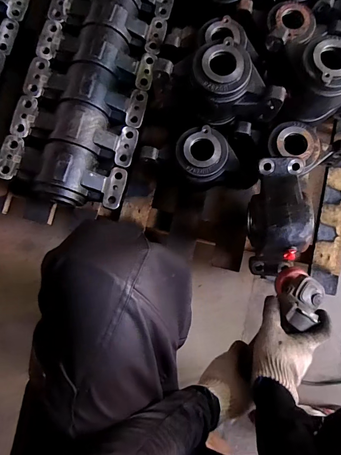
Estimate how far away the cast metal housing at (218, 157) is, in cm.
63.5
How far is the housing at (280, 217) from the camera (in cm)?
59.5
